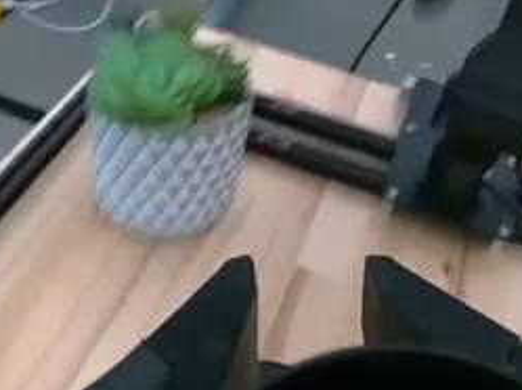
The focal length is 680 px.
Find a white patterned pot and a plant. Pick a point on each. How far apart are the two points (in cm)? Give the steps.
White patterned pot: pixel (170, 168), depth: about 52.9 cm
Plant: pixel (166, 78), depth: about 50.2 cm
Offset across the image: about 6.6 cm
Depth offset = 52.9 - 50.2 = 2.7 cm
Straight-line distance = sqrt(offset across the image^2 + depth offset^2) = sqrt(6.6^2 + 2.7^2) = 7.1 cm
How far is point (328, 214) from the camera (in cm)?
64.1
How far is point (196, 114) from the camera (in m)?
0.51
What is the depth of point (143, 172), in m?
0.53
